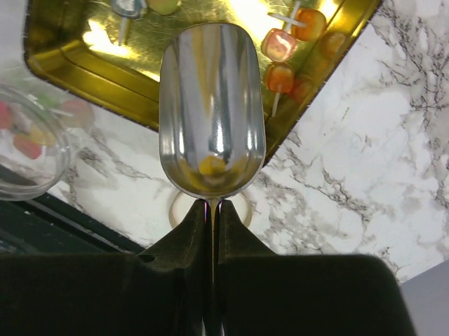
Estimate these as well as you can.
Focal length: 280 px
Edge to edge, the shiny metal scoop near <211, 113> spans 5 cm.
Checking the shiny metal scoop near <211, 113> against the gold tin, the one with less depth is the shiny metal scoop.
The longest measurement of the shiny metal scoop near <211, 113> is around 8 cm.
